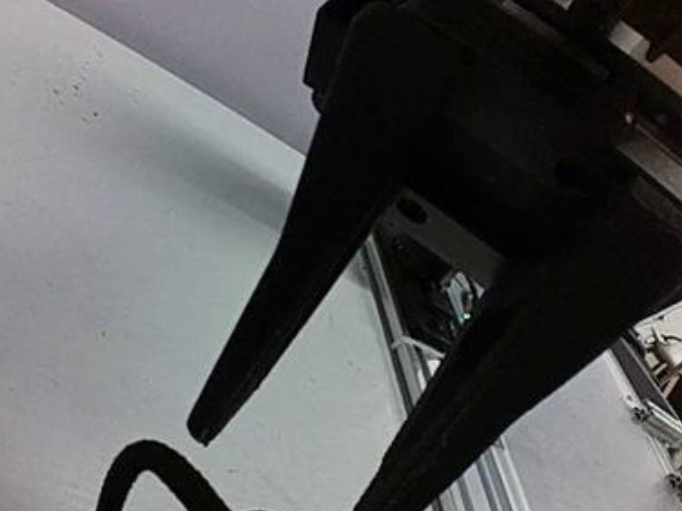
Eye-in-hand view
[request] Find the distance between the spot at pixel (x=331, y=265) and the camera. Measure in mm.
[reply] 100 millimeters
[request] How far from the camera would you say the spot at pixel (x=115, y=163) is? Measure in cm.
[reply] 39.3 centimeters
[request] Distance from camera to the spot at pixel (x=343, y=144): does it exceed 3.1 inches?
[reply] yep
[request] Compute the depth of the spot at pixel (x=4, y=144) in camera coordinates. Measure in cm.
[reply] 32.5 centimeters
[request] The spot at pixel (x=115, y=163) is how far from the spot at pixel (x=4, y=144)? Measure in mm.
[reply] 83 millimeters
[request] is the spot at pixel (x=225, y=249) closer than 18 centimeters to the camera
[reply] nope
